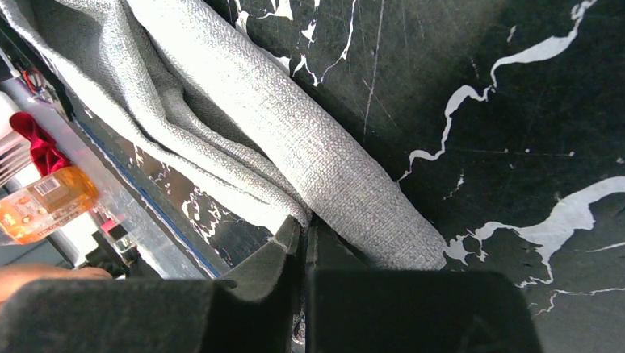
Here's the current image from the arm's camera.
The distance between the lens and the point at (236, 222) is 9.4 inches.
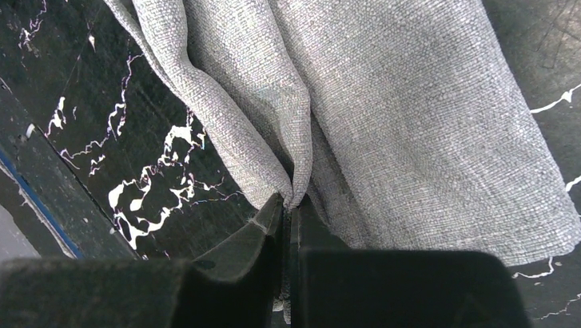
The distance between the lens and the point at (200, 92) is 5.4 inches.
